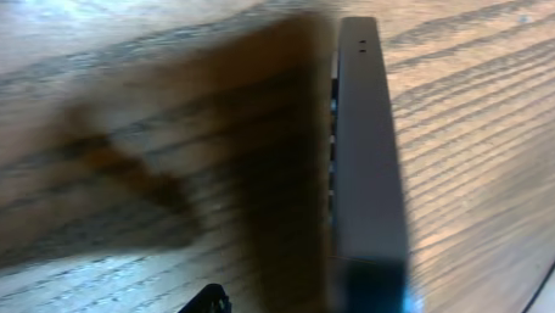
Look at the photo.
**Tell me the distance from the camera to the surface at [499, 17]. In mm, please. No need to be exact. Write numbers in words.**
one hundred thirty-six millimetres

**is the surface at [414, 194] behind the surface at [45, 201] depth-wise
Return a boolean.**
true

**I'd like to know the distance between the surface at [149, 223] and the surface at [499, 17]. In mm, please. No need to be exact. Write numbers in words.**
one hundred thirty-four millimetres

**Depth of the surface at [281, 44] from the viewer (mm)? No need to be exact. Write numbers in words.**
ninety-three millimetres

